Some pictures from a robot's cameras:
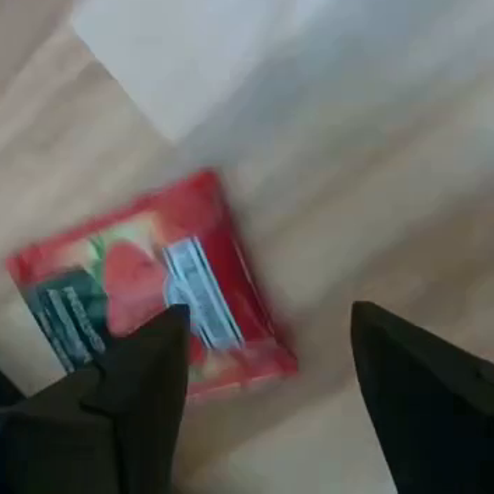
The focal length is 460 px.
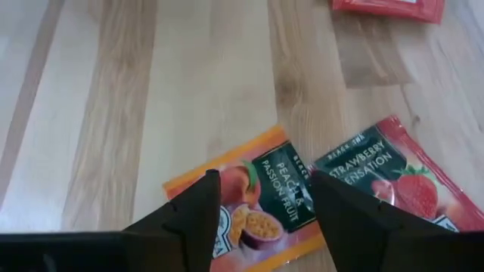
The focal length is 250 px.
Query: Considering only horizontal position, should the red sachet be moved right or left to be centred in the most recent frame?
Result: left
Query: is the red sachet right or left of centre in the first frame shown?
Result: left
